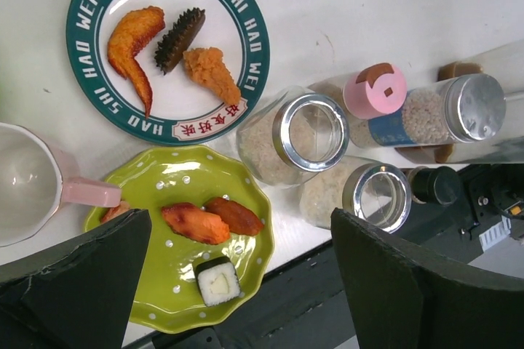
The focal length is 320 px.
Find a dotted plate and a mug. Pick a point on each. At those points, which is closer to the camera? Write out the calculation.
Dotted plate: at (170, 176), depth: about 33.3 cm
Mug: at (5, 178), depth: about 28.3 cm
Compare the depths: 28.3 < 33.3
Closer to the camera: mug
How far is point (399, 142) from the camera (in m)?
0.336
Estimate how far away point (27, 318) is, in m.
0.066
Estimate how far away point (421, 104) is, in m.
0.294
